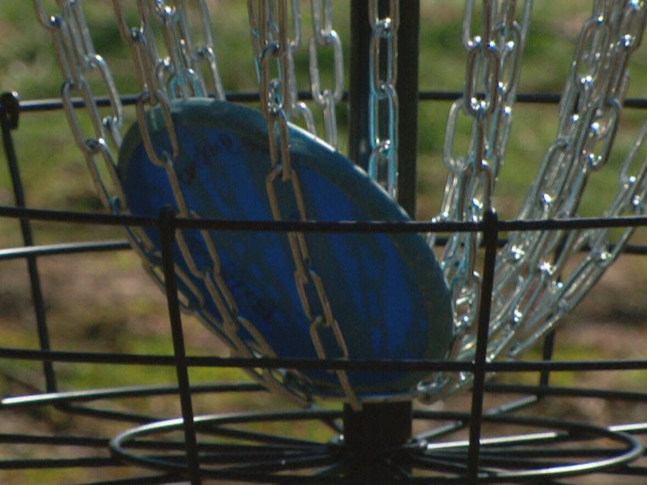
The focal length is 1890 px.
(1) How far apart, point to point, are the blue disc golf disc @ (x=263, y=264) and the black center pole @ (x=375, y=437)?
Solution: roughly 0.153 m
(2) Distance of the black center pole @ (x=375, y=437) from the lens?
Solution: Depth: 1.111 m.
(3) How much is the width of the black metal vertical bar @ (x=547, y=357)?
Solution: Around 0.007 m across.
